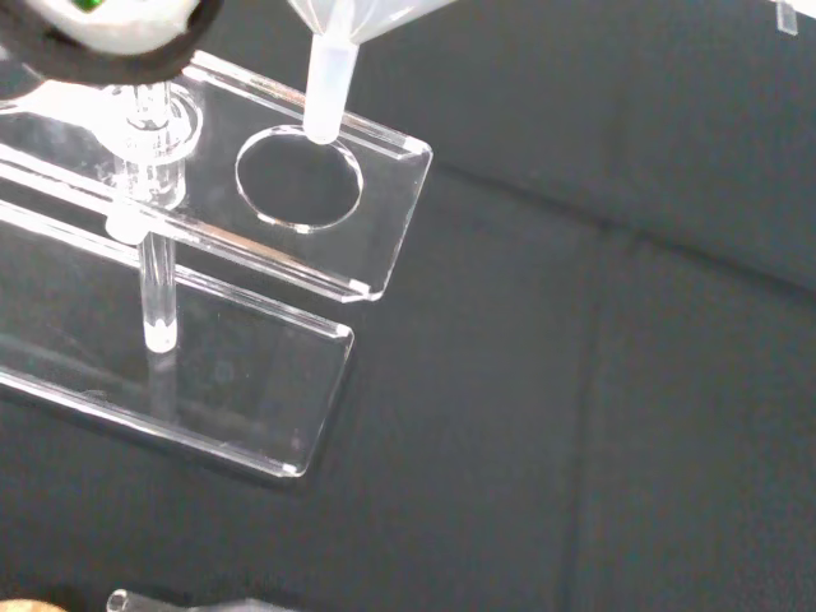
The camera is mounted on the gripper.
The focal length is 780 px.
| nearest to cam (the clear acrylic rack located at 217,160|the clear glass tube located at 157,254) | the clear acrylic rack |
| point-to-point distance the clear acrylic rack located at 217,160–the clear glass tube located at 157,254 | 0.085 m |
